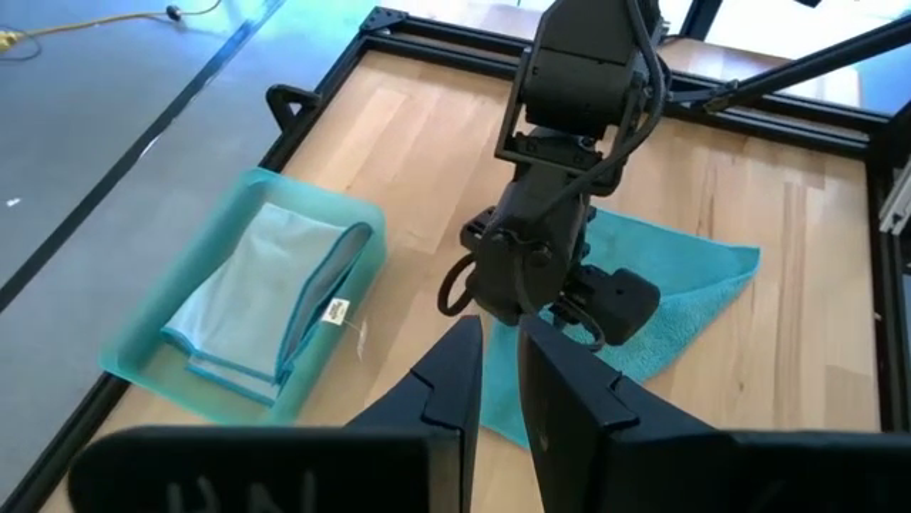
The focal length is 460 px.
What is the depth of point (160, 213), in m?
1.634
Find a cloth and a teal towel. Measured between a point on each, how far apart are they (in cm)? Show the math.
Cloth: pixel (242, 322), depth ≈ 49.3 cm
Teal towel: pixel (701, 270), depth ≈ 51.5 cm
Difference across the image ≈ 50.7 cm
Depth difference = 51.5 - 49.3 = 2.2 cm
Straight-line distance = sqrt(difference across the image^2 + depth difference^2) = sqrt(50.7^2 + 2.2^2) = 50.7 cm
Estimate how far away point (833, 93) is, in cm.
62.3
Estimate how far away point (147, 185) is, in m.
1.694
